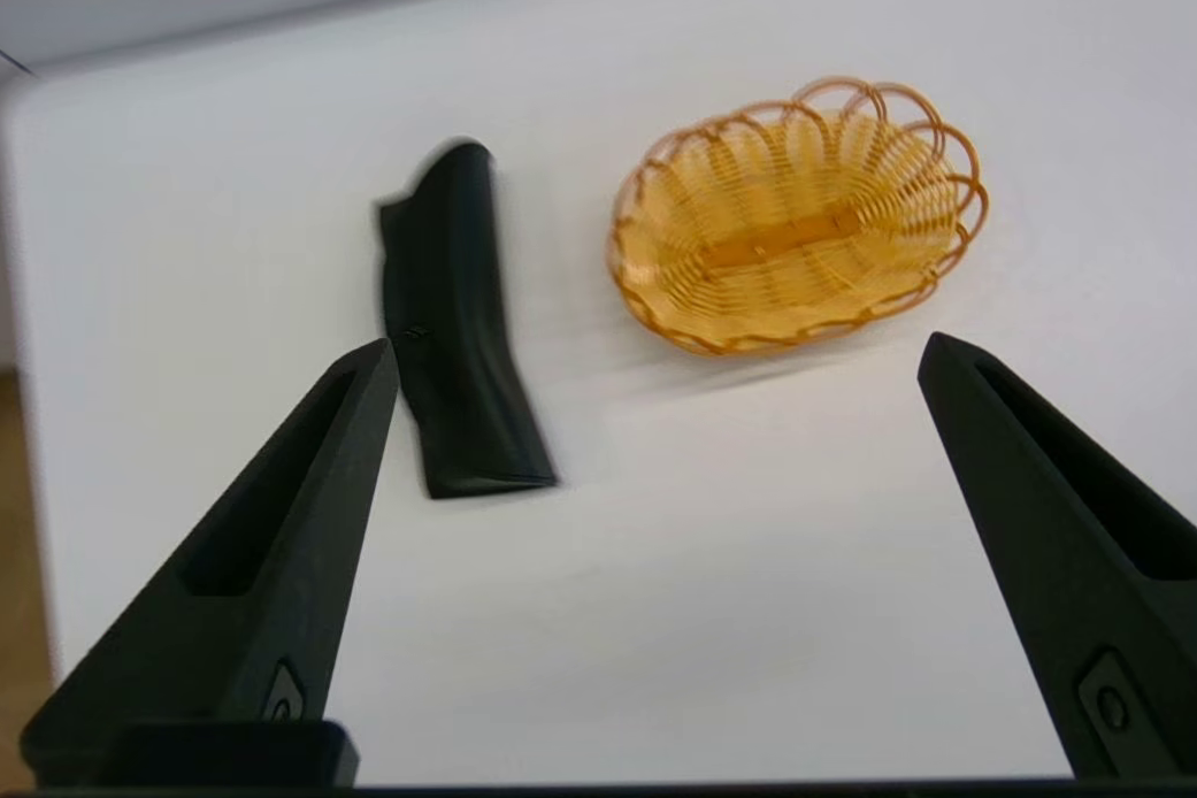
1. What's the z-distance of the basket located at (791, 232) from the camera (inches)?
15.3 in
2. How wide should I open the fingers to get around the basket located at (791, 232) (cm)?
12.2 cm
